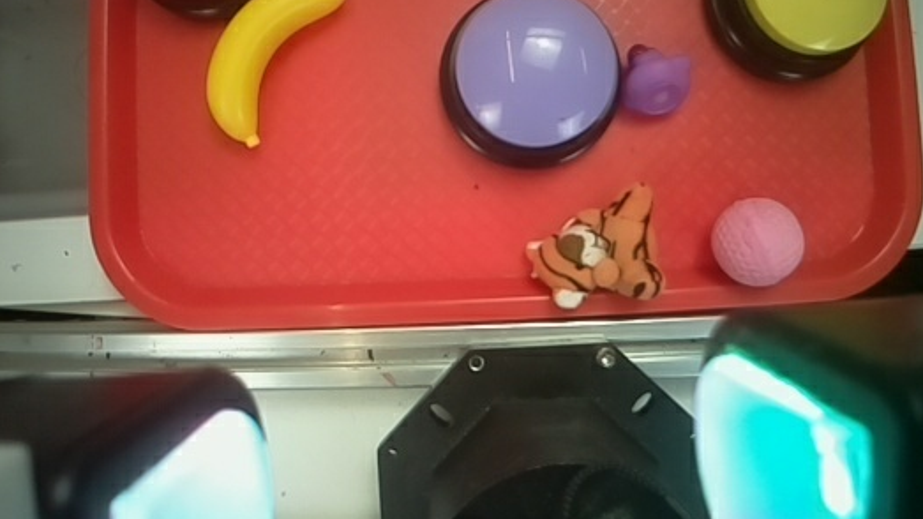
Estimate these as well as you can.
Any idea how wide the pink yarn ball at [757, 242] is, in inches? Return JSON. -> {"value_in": 1.8}
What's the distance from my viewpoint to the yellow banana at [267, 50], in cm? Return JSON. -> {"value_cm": 30.5}
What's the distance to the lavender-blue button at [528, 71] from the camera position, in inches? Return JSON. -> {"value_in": 11.1}
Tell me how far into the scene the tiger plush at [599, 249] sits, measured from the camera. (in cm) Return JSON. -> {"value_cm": 28.8}
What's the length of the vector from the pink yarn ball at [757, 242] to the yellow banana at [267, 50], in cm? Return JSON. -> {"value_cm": 27.0}
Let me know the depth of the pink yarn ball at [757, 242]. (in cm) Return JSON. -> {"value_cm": 28.4}
